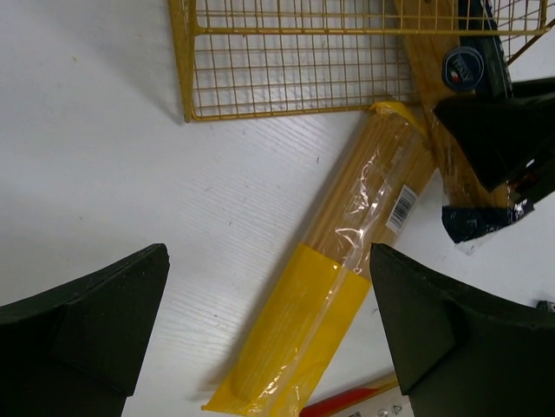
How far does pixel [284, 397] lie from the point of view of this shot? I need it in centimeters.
27.0 cm.

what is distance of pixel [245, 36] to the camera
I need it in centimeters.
25.0 cm.

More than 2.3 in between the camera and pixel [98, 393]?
Yes.

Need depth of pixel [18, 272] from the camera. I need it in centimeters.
22.4 cm.

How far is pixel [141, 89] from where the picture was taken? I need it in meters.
0.232 m.

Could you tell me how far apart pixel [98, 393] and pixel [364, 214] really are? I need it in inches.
8.6 in.

